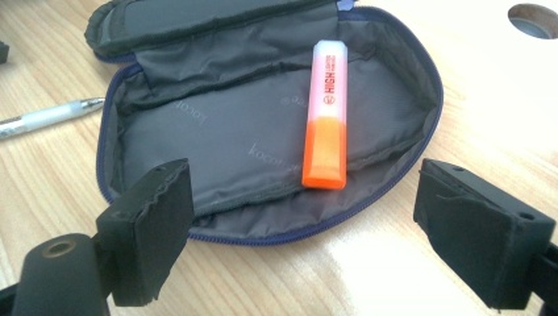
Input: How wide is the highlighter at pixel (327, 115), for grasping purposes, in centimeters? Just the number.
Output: 2.3
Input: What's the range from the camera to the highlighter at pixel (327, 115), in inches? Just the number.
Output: 6.9
